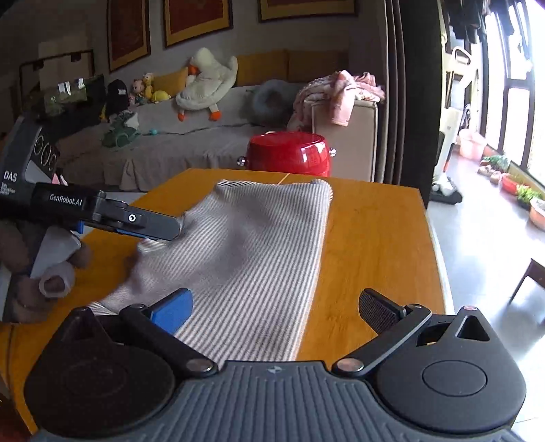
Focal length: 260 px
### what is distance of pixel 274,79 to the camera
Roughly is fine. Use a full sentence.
From where the picture was taken, pixel 274,79 is about 5 feet away.

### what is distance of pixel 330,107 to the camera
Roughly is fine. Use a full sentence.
From where the picture was taken, pixel 330,107 is about 3 feet away.

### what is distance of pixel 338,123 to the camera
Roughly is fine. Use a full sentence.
From where the picture was taken, pixel 338,123 is about 3 feet away.

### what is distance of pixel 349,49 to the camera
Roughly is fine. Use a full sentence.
From where the picture was taken, pixel 349,49 is about 4 feet away.

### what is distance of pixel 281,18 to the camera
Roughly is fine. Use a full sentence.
From where the picture was taken, pixel 281,18 is about 5 feet away.

